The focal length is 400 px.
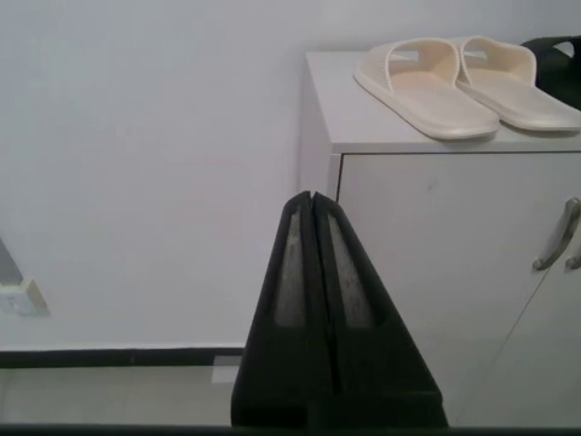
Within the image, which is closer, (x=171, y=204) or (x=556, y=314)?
(x=556, y=314)

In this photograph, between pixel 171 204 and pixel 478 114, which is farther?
pixel 171 204

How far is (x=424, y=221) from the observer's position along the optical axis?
1.377 feet

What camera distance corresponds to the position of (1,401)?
0.95m

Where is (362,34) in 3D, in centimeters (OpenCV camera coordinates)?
(11.0, -28.2, 61.0)

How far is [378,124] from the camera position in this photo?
1.274 feet

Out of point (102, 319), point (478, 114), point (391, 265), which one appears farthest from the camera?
point (102, 319)

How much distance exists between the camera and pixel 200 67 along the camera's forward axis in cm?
61.2

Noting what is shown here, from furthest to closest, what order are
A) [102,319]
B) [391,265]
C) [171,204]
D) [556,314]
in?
[102,319] → [171,204] → [556,314] → [391,265]

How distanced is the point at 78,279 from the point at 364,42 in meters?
0.75

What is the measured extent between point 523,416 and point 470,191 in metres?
0.57

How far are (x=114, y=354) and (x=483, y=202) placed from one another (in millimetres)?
954

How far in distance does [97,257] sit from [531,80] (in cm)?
80.8

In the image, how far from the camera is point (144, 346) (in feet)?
3.29

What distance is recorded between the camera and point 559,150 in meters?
0.39

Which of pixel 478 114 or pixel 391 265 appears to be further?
pixel 391 265

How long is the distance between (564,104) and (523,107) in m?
0.05

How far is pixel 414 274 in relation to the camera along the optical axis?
0.47 metres

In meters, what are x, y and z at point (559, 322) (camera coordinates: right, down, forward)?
(0.380, 0.148, 0.560)

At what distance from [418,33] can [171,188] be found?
0.49 metres

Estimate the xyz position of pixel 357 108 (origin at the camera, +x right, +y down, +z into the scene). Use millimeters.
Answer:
(70, -115, 418)

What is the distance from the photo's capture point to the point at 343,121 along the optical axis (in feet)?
1.27

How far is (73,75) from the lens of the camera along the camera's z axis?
0.60m
